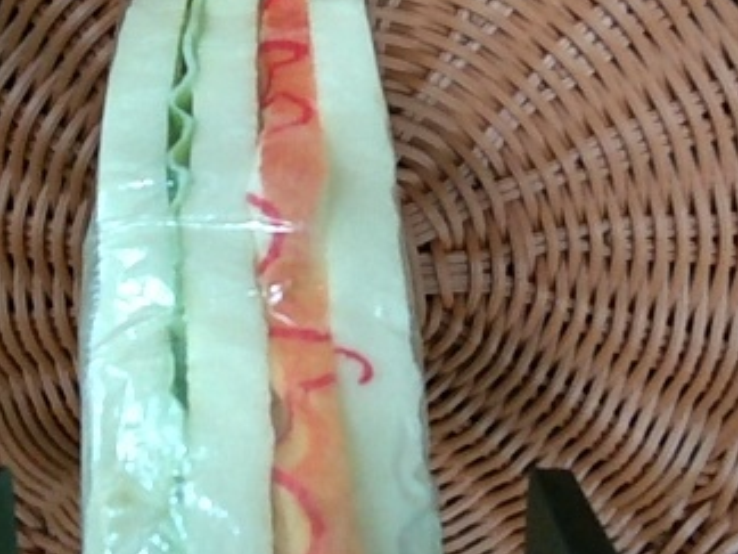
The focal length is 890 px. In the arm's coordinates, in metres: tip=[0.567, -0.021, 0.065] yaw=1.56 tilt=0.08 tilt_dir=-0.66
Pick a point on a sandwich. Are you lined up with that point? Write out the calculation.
Sandwich: pixel (258, 395)
Spot straight below the gripper: (277, 484)
Gap right in the picture ≈ 0.002 m
Gap up in the picture ≈ 0.033 m
Picture right, in the arm's axes = (cos(yaw), sin(yaw)) = (cos(1.56), sin(1.56)) = (0.011, 1.000)
Picture up, in the arm's axes = (-sin(yaw), cos(yaw)) = (-1.000, 0.011)
Move = gap right × picture right + gap up × picture up = 0.002 × (0.011, 1.000) + 0.033 × (-1.000, 0.011) = (-0.033, 0.002) m
Goal = tip + move = (0.567, -0.021) + (-0.033, 0.002) = (0.534, -0.019) m
Distance to move = √((-0.033)² + 0.002²) = 0.033 m
Lined up (within 0.02 m)? 0.033 ≥ 0.02, so no
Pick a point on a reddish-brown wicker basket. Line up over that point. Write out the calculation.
Reddish-brown wicker basket: pixel (700, 99)
Spot straight below the gripper: (277, 484)
Gap right in the picture ≈ 0.090 m
Gap up in the picture ≈ 0.065 m
Picture right, in the arm's axes = (cos(yaw), sin(yaw)) = (cos(1.56), sin(1.56)) = (0.011, 1.000)
Picture up, in the arm's axes = (-sin(yaw), cos(yaw)) = (-1.000, 0.011)
Move = gap right × picture right + gap up × picture up = 0.090 × (0.011, 1.000) + 0.065 × (-1.000, 0.011) = (-0.064, 0.091) m
Goal = tip + move = (0.567, -0.021) + (-0.064, 0.091) = (0.503, 0.070) m
Distance to move = √((-0.064)² + 0.091²) = 0.111 m
Lined up to begin with (within 0.02 m)? 0.111 ≥ 0.02, so no
